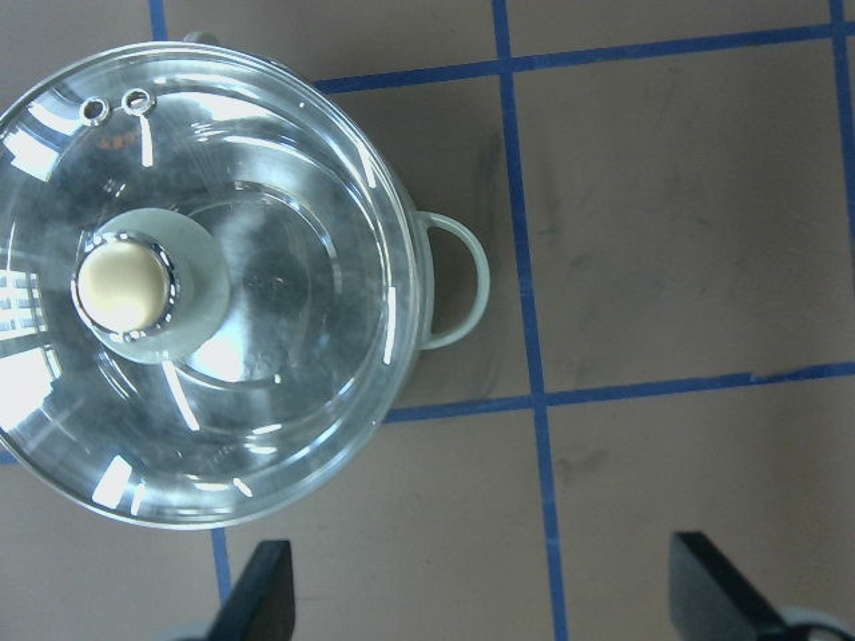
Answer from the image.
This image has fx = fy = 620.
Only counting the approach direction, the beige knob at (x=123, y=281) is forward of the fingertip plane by 4 in.
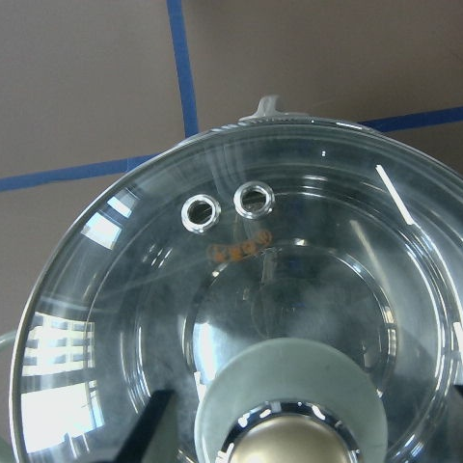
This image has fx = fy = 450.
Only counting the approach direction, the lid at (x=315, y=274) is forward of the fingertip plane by 4 in.
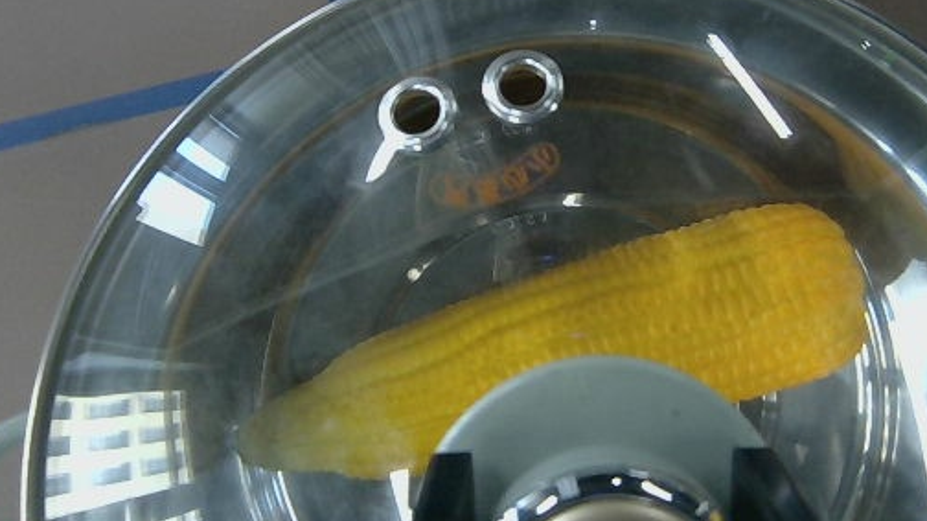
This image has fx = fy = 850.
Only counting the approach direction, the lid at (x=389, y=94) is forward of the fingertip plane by 2 in.
